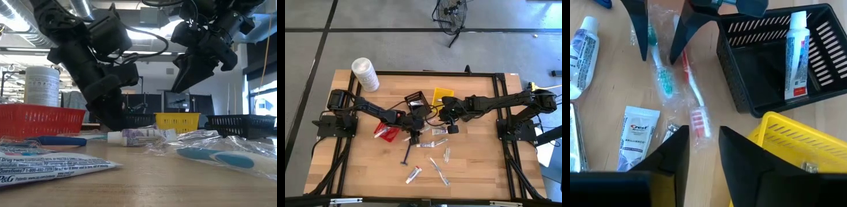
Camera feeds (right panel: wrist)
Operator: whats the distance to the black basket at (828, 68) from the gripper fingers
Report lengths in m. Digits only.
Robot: 0.221
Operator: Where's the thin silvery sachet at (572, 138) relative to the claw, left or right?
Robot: left
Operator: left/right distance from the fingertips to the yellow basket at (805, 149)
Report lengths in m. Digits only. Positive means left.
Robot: -0.114
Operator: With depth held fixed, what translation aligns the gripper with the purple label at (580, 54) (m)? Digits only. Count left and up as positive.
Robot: 0.121, 0.035
